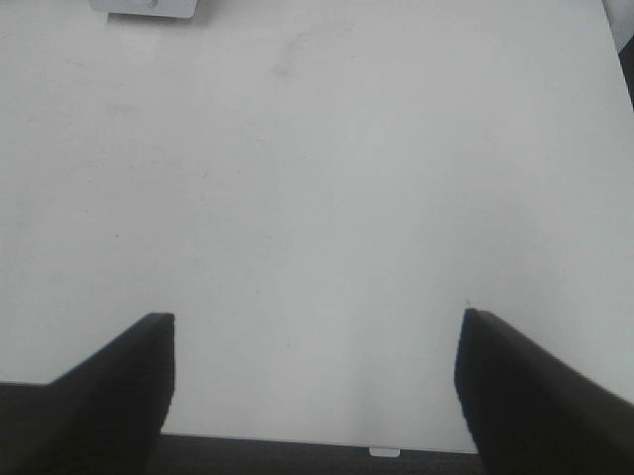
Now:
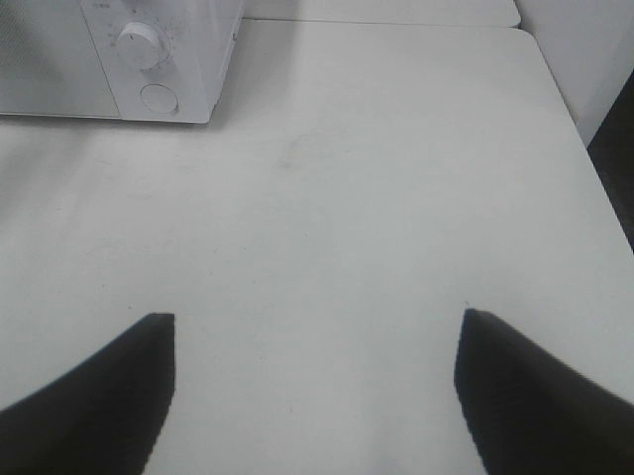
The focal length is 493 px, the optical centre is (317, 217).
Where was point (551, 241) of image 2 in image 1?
[568, 168]
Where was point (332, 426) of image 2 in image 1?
[328, 362]
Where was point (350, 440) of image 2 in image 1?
[346, 376]
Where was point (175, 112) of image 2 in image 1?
[154, 3]
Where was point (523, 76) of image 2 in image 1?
out of view
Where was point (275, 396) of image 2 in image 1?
[272, 331]
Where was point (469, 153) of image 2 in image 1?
[488, 61]
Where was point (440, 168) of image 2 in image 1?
[455, 79]
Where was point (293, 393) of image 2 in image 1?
[290, 328]
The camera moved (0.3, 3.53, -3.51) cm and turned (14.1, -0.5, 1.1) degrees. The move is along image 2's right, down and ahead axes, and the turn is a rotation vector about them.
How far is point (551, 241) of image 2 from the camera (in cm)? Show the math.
Match in image 1: (568, 168)
Lens distortion: small
Without the rotation = (568, 168) rotated by (-14.1, 0.5, -1.1) degrees = (575, 285)
Parallax in y = 285 - 241 = 44 px
Pixels from centre = 285 - 217 = 68 px
Depth = (focal length · move down - pixels from centre · move ahead) / parallax = (493 · 3.53 - 68 · (-3.51)) / 44 = (1740.29 - (-238.68)) / 44 = 1978.97 / 44 = 45.0 cm
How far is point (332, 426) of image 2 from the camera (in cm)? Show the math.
Match in image 1: (328, 362)
Lens distortion: small
Without the rotation = (328, 362) rotated by (-14.1, 0.5, -1.1) degrees = (338, 507)
Parallax in y = 507 - 426 = 81 px
Pixels from centre = 507 - 217 = 290 px
Depth = (focal length · move down - pixels from centre · move ahead) / parallax = (493 · 3.53 - 290 · (-3.51)) / 81 = (1740.29 - (-1017.9)) / 81 = 2758.19 / 81 = 34.1 cm
